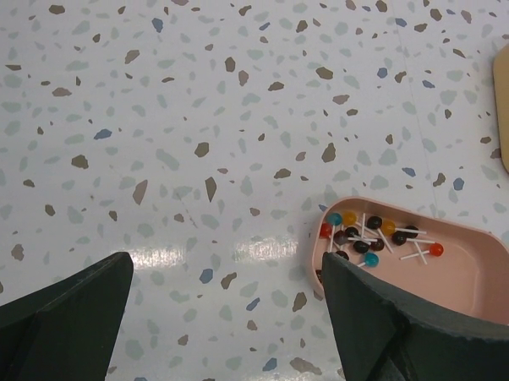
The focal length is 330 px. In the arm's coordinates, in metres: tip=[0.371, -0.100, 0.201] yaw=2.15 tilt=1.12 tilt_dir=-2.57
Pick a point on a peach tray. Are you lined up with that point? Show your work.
Peach tray: pixel (467, 280)
Where the gripper would land if it went straight down: (229, 280)
Offset right in the picture ≈ 0.244 m
Offset up in the picture ≈ 0.000 m
Picture right, in the arm's axes = (cos(yaw), sin(yaw)) = (cos(2.15), sin(2.15)) = (-0.547, 0.837)
Picture up, in the arm's axes = (-sin(yaw), cos(yaw)) = (-0.837, -0.547)
Move = offset right · picture right + offset up · picture up = 0.244 · (-0.547, 0.837) + 0.000 · (-0.837, -0.547) = (-0.133, 0.204) m
Goal = tip + move = (0.371, -0.100) + (-0.133, 0.204) = (0.238, 0.104) m
Length of the move = √((-0.133)² + 0.204²) = 0.244 m
Lined up (within 0.02 m)? 0.244 ≥ 0.02, so no
